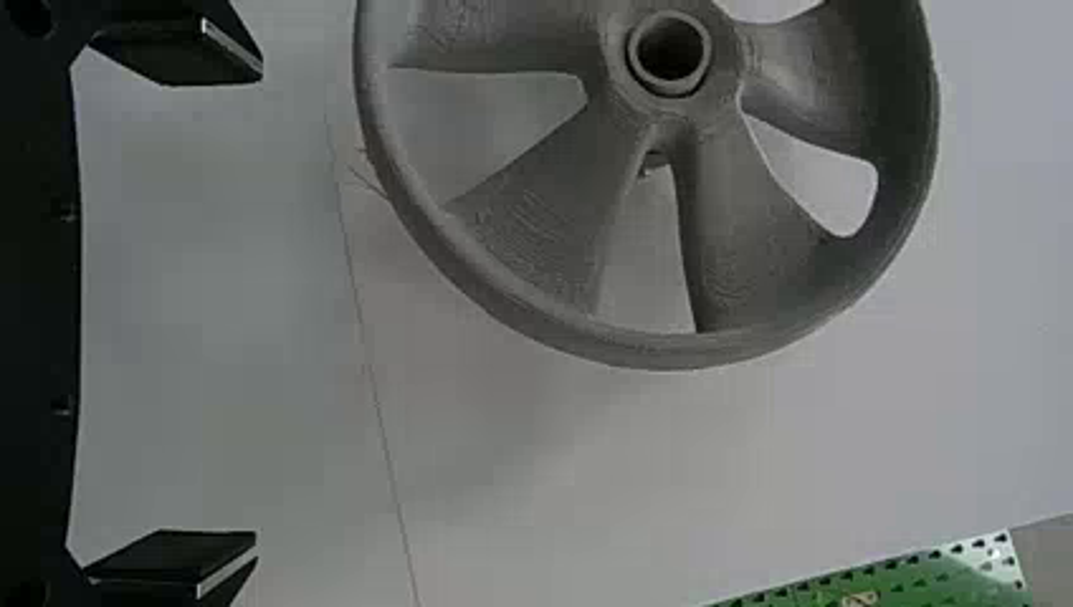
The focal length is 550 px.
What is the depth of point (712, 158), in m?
0.254
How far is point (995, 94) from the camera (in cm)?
37.2
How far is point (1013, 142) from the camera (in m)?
0.368
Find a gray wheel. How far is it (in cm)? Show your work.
Location: (684, 69)
Edges: (383, 184), (927, 184)
Span in pixels = 927 - 383 = 544 px
Physical span ≈ 24.7 cm
Depth = focal length × physical span / span in pixels = 550 × 24.7 / 544 = 25.0 cm
